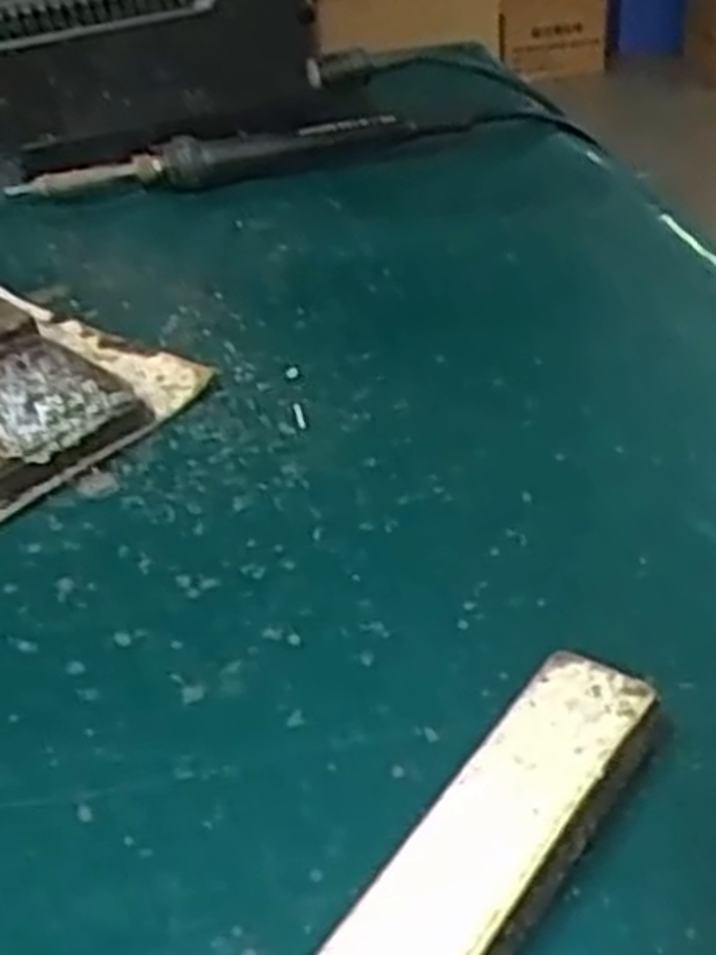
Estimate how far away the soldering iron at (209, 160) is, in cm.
57.4
